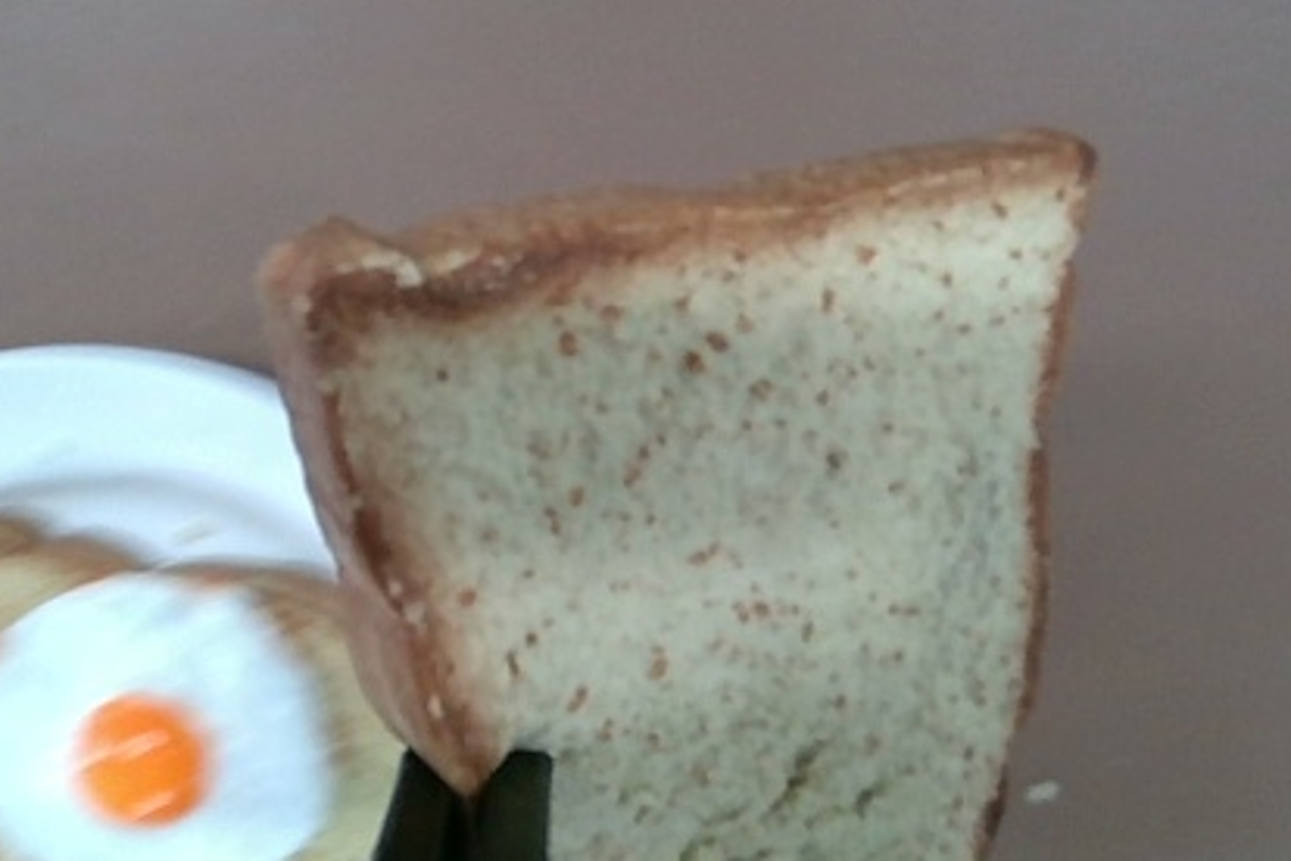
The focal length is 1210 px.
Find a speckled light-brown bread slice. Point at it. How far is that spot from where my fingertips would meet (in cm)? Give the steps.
Where the fingertips would meet: at (480, 825), depth ≈ 16.4 cm
Speckled light-brown bread slice: at (672, 466), depth ≈ 16.2 cm
Ahead = object depth - fingertip depth = 16.2 - 16.4 = -0.2 cm
Right of the fingertips ≈ 2.6 cm
Down from the fingertips ≈ -4.9 cm
Distance = √(ahead² + right² + down²) = √((-0.2)² + 2.6² + (-4.9)²) = 5.6 cm
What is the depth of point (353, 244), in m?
0.151
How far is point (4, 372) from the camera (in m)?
0.285
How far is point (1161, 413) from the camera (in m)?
0.355
